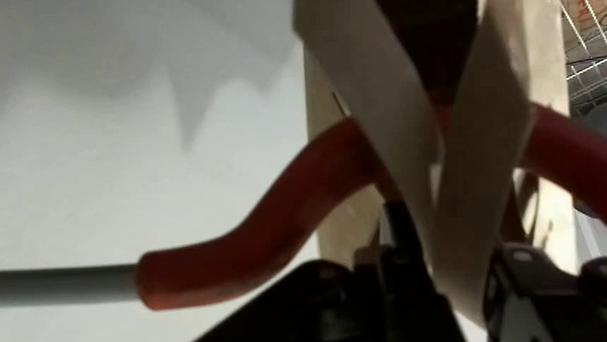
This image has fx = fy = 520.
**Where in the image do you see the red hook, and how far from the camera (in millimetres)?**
(282, 224), 132 mm

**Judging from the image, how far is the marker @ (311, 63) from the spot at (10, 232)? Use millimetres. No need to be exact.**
No marker in view.

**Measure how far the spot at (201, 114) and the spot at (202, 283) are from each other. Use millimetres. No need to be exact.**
523

